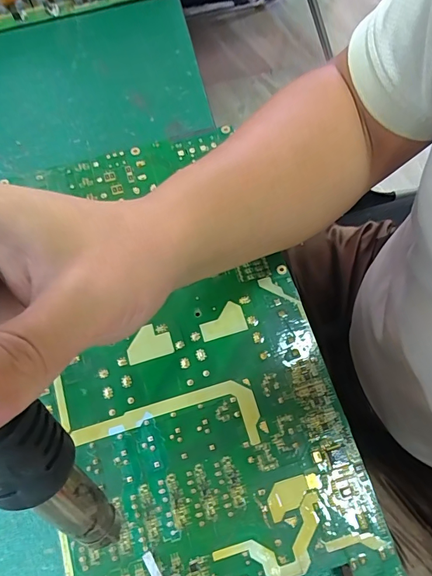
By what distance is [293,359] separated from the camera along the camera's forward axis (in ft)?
0.87

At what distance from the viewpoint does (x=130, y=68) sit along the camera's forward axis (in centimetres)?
44.4

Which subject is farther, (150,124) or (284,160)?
(150,124)

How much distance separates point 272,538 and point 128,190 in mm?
279

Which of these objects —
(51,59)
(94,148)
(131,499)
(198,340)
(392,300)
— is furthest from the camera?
(51,59)

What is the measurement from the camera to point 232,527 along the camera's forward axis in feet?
0.73

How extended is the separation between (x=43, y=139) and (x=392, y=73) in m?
0.31

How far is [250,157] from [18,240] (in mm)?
144

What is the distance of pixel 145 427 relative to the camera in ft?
0.83

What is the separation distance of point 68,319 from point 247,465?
0.549ft

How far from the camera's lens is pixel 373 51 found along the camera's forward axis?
0.28m

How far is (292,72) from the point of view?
1512mm

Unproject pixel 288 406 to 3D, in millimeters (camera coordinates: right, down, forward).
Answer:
(49, 82, 252)

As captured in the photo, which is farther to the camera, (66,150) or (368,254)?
(368,254)

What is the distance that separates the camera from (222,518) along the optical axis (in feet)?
0.74

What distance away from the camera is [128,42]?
46.2cm

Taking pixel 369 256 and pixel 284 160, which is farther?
pixel 369 256

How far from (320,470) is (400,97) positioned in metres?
0.24

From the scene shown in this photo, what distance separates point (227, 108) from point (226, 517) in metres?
1.41

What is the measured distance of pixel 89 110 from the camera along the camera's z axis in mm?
428

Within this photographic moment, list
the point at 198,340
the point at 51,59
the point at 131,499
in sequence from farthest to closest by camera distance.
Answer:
1. the point at 51,59
2. the point at 198,340
3. the point at 131,499

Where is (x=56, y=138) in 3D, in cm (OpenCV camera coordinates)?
(-15.0, -13.3, 41.5)

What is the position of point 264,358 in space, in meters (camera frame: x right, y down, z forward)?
(0.035, 0.052, 0.268)
